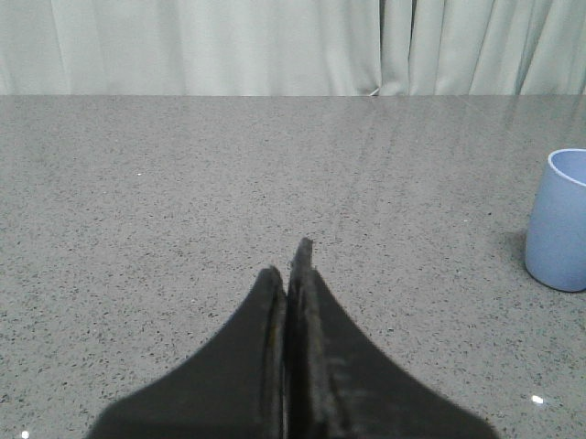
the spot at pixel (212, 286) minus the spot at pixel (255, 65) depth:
-39cm.
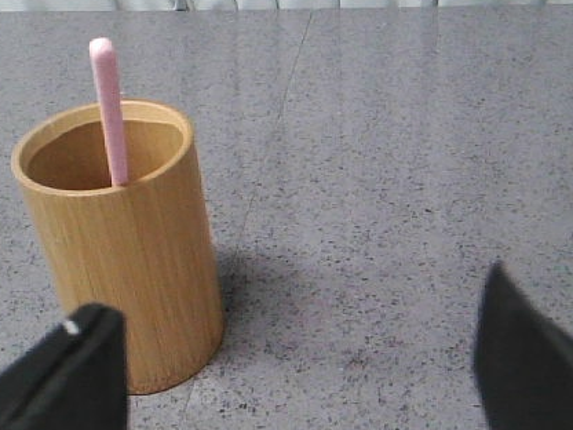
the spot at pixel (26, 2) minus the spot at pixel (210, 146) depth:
26cm.
